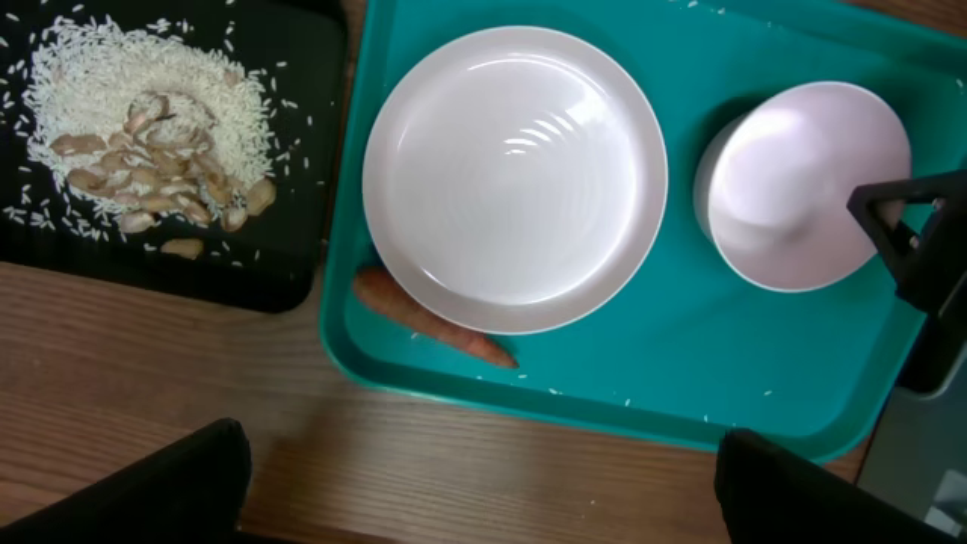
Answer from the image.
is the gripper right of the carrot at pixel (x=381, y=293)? yes
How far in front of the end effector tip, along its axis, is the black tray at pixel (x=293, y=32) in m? 0.250 m more.
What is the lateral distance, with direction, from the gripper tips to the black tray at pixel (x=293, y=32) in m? 0.112 m to the left, approximately.
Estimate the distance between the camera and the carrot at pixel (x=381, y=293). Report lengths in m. I'd say 0.313 m.
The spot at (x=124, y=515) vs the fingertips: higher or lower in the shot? The spot at (x=124, y=515) is lower in the shot.
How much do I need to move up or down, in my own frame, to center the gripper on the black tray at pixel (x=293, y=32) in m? That's 0.073 m up, gripper frame.
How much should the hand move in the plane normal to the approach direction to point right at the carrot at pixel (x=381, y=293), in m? Move 0.065 m to the left and 0.077 m down.
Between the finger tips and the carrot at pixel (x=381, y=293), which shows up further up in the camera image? In the camera image, the carrot at pixel (x=381, y=293) appears further up.
